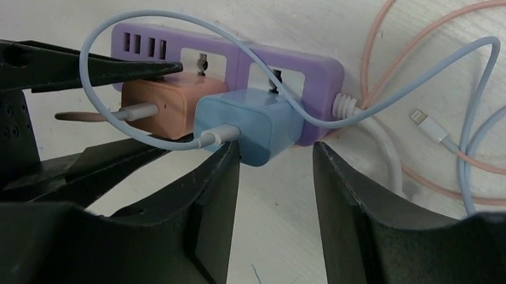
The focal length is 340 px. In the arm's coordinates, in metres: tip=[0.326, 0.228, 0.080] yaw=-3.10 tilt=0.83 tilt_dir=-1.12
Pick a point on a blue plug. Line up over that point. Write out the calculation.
Blue plug: at (250, 125)
Spot straight below the gripper: (275, 149)
Offset right in the image ≈ -0.011 m
Offset up in the image ≈ 0.010 m
Image right, in the arm's axes = (cos(yaw), sin(yaw)) = (cos(-3.10), sin(-3.10)) = (-0.999, -0.042)
Image up, in the arm's axes = (-sin(yaw), cos(yaw)) = (0.042, -0.999)
Move = offset right × image right + offset up × image up = -0.011 × (-0.999, -0.042) + 0.010 × (0.042, -0.999) = (0.011, -0.010) m
Goal = tip + move = (0.326, 0.228) + (0.011, -0.010) = (0.337, 0.218) m
Length of the move = √(0.011² + (-0.010)²) = 0.015 m
Lined up before moving (within 0.02 m)? 0.015 < 0.02, so yes
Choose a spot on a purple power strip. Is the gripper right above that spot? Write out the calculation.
Purple power strip: at (293, 65)
Spot straight below the gripper: (275, 149)
Offset right in the image ≈ -0.006 m, after correcting for the viewing angle (in raw pixels, the point is right of the landing spot)
Offset up in the image ≈ 0.036 m
Image right, in the arm's axes = (cos(yaw), sin(yaw)) = (cos(-3.10), sin(-3.10)) = (-0.999, -0.042)
Image up, in the arm's axes = (-sin(yaw), cos(yaw)) = (0.042, -0.999)
Move = offset right × image right + offset up × image up = -0.006 × (-0.999, -0.042) + 0.036 × (0.042, -0.999) = (0.008, -0.036) m
Goal = tip + move = (0.326, 0.228) + (0.008, -0.036) = (0.334, 0.192) m
Length of the move = √(0.008² + (-0.036)²) = 0.037 m
Lined up (within 0.02 m)? 0.037 ≥ 0.02, so no
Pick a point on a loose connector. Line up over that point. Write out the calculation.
Loose connector: at (422, 122)
Spot straight below the gripper: (275, 149)
Offset right in the image ≈ 0.060 m
Offset up in the image ≈ 0.005 m
Image right, in the arm's axes = (cos(yaw), sin(yaw)) = (cos(-3.10), sin(-3.10)) = (-0.999, -0.042)
Image up, in the arm's axes = (-sin(yaw), cos(yaw)) = (0.042, -0.999)
Move = offset right × image right + offset up × image up = 0.060 × (-0.999, -0.042) + 0.005 × (0.042, -0.999) = (-0.060, -0.008) m
Goal = tip + move = (0.326, 0.228) + (-0.060, -0.008) = (0.266, 0.220) m
Length of the move = √((-0.060)² + (-0.008)²) = 0.061 m
Lined up before moving (within 0.02 m)? 0.061 ≥ 0.02, so no
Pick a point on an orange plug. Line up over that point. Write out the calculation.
Orange plug: at (165, 112)
Spot straight below the gripper: (275, 149)
Offset right in the image ≈ -0.059 m
Offset up in the image ≈ 0.013 m
Image right, in the arm's axes = (cos(yaw), sin(yaw)) = (cos(-3.10), sin(-3.10)) = (-0.999, -0.042)
Image up, in the arm's axes = (-sin(yaw), cos(yaw)) = (0.042, -0.999)
Move = offset right × image right + offset up × image up = -0.059 × (-0.999, -0.042) + 0.013 × (0.042, -0.999) = (0.059, -0.011) m
Goal = tip + move = (0.326, 0.228) + (0.059, -0.011) = (0.385, 0.217) m
Length of the move = √(0.059² + (-0.011)²) = 0.060 m
Lined up before moving (within 0.02 m)? 0.060 ≥ 0.02, so no
